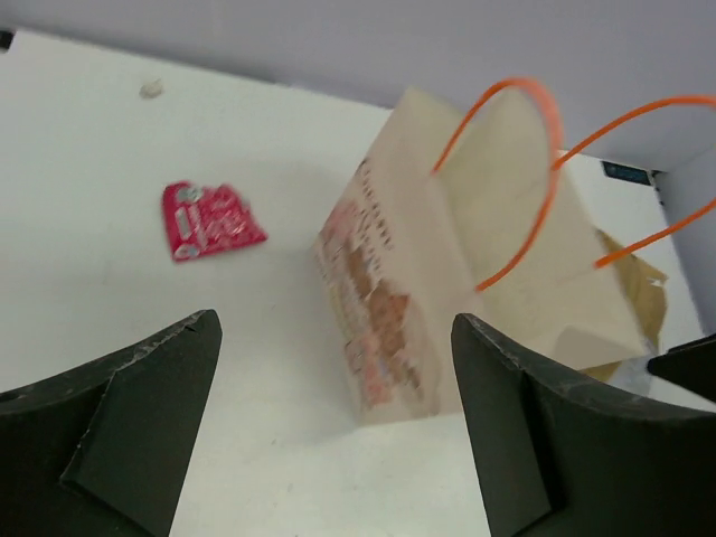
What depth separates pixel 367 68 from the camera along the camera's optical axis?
0.591 m

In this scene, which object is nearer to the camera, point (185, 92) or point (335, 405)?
point (335, 405)

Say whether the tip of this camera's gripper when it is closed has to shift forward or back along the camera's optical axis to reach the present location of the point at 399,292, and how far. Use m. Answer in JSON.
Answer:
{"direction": "forward", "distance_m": 0.181}

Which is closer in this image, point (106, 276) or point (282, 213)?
point (106, 276)

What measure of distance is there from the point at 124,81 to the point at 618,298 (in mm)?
564

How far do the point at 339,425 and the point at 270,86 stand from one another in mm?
442

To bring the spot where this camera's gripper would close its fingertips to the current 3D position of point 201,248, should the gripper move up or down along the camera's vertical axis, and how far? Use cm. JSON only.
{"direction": "up", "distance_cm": 4.2}

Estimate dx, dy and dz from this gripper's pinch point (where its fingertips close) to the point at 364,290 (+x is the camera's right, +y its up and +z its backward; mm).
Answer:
(18, 1, -242)

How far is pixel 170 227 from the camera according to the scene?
46.6 cm

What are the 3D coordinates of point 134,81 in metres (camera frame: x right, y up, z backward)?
(-0.262, 0.233, -0.529)

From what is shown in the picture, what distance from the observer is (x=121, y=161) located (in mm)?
486

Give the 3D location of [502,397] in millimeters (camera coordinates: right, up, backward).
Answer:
(35, -28, -99)

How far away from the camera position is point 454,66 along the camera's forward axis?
1.924 feet

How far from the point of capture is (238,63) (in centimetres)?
57.7

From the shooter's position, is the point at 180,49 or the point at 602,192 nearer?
the point at 180,49

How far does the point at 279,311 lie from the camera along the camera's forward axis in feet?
1.574

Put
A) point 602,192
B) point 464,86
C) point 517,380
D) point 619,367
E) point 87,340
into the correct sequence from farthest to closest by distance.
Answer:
point 602,192
point 464,86
point 619,367
point 87,340
point 517,380

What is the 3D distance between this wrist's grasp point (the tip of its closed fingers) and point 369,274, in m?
0.226

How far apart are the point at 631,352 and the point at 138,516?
27.7 centimetres

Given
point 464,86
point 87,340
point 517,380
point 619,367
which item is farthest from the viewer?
point 464,86

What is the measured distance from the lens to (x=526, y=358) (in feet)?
0.327

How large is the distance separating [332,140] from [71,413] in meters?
0.557

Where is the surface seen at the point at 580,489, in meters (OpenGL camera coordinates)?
(0.035, -0.033, -0.067)

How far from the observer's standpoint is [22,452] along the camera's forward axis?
0.063 meters

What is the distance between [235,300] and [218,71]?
0.326 metres

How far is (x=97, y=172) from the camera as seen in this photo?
474mm

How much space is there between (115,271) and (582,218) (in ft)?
1.389
